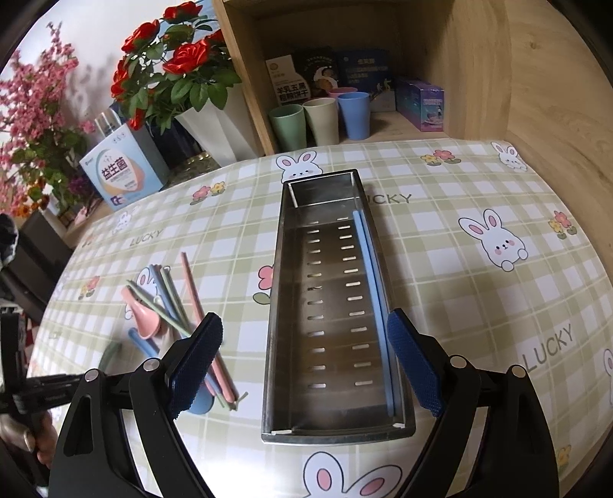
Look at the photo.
**Tell me the distance between the blue chopstick at pixel 371,291 and the surface at 316,163.**
About 0.264 m

**Tell me the distance between the surface at 154,96 and the carton at pixel 122,172.**
About 0.363 m

**Tell me the distance between the surface at 279,168 and the steel tray at pixel 279,268.**
About 0.253 m

**Tell me the distance between the surface at 457,335 and the surface at 199,203.**
About 0.433 m

**Tell me the distance between the surface at 195,136 and the surface at 281,312.**
About 0.430 m

**Taking 0.4 m as the threshold, is the carton at pixel 122,172 beyond it from the camera?**
Yes

**Of the surface at 279,168 and the steel tray at pixel 279,268, which lies nearer to the camera?**
The steel tray at pixel 279,268

